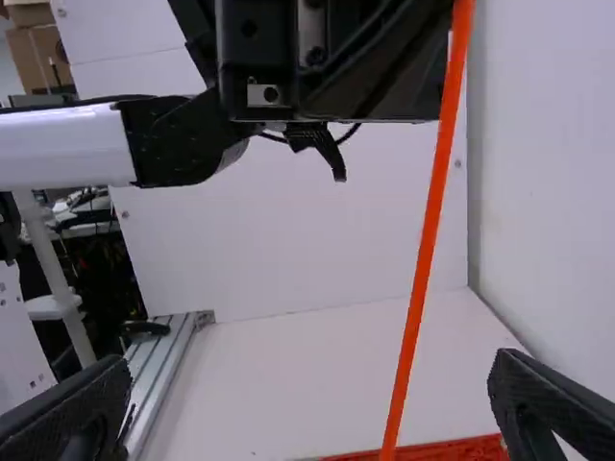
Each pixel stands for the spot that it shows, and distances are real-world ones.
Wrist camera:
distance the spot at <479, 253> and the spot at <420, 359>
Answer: 12.8 in
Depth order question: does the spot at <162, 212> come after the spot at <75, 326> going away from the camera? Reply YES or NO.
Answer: NO
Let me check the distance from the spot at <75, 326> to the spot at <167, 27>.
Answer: 35.2 in
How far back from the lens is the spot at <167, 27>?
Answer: 27.5 in
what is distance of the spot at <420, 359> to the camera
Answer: 27.5 in
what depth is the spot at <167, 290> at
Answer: 34.9 in
